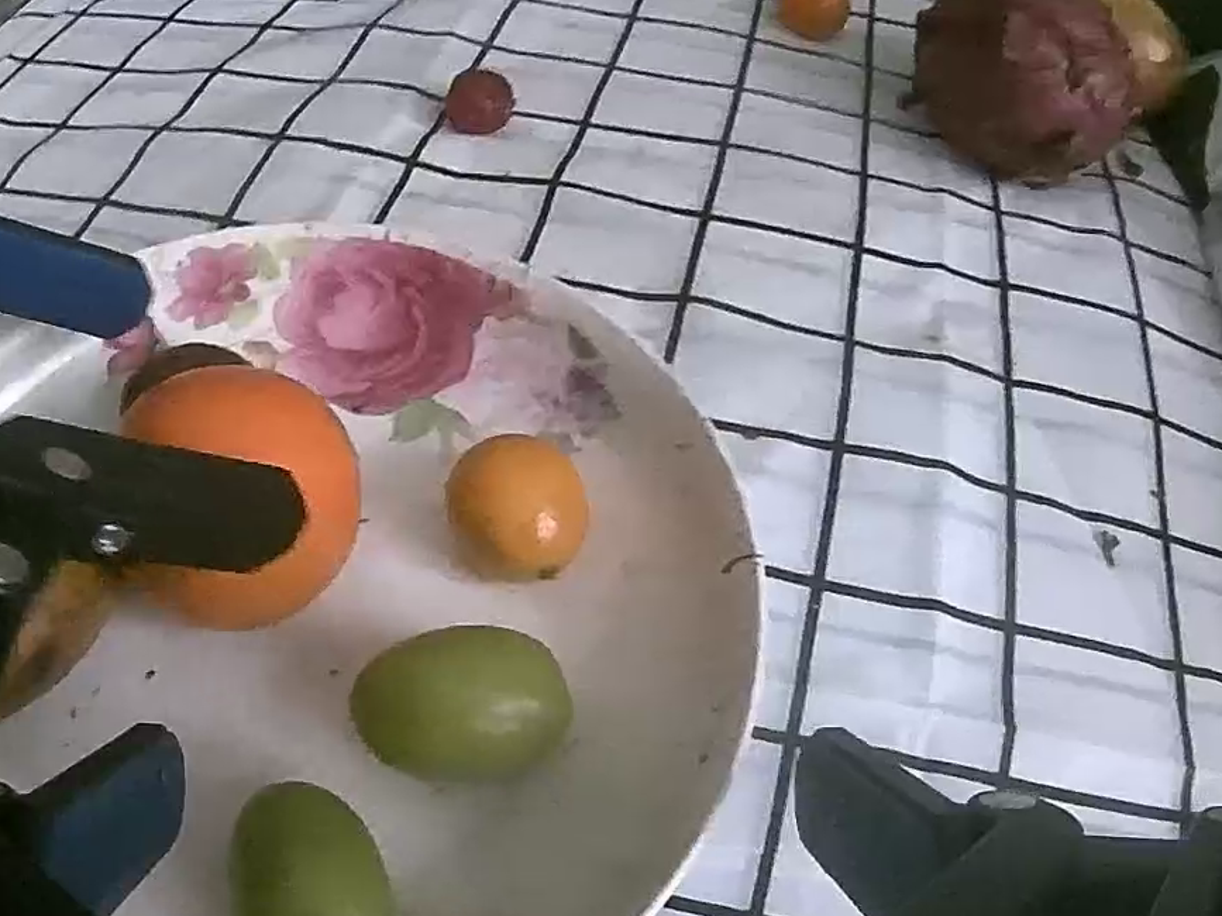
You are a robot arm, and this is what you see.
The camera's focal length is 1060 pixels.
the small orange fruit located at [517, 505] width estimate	2.8cm
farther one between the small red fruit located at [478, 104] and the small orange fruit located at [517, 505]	the small red fruit
